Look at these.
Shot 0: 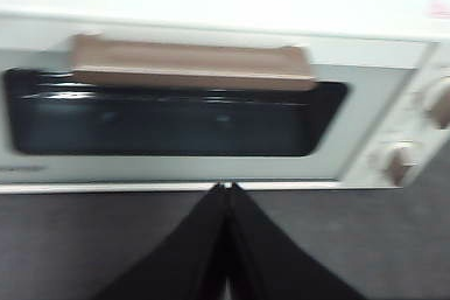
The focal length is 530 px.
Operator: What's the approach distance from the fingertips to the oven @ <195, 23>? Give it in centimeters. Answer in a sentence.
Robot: The axial distance from the jaws to the oven @ <195, 23> is 18.4 centimetres.
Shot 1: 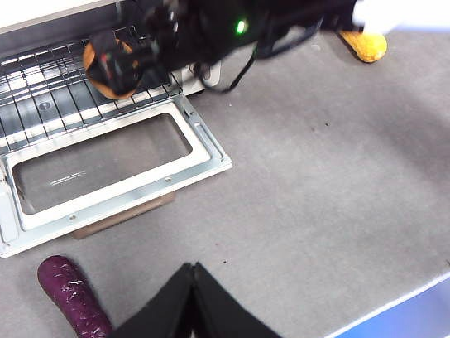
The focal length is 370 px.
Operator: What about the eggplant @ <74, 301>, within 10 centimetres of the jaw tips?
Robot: no
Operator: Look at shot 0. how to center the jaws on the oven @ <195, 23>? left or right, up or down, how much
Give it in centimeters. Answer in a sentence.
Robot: The gripper is lined up with the oven @ <195, 23> once it moves 1.8 centimetres left and 0.5 centimetres up.
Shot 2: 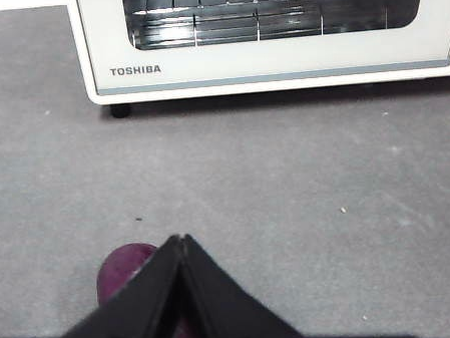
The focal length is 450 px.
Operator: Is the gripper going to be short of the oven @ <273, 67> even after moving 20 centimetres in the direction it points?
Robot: yes
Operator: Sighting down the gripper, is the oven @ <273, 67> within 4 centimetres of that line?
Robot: no
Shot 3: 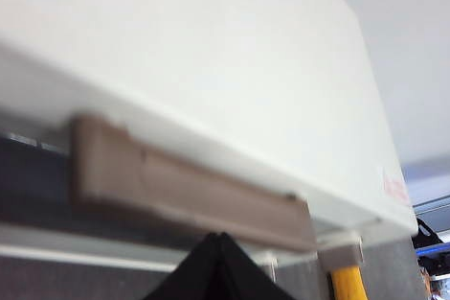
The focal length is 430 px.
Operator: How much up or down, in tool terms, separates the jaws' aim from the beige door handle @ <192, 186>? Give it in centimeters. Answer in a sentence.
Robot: To line the gripper up with the beige door handle @ <192, 186> in its own frame, it must move 0.5 centimetres up.
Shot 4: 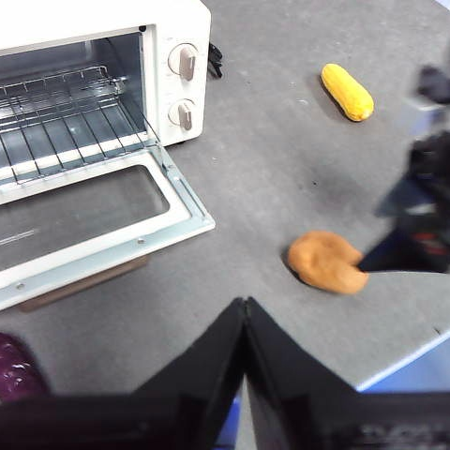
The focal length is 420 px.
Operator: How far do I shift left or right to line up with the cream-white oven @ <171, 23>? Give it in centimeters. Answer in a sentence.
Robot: The side offset from the fingertips to the cream-white oven @ <171, 23> works out to 7.4 centimetres left.
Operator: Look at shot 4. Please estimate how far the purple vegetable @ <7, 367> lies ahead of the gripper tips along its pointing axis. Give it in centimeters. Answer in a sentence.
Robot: Looking down the gripper's axis, the fingertips are behind the purple vegetable @ <7, 367> by 20.4 centimetres.
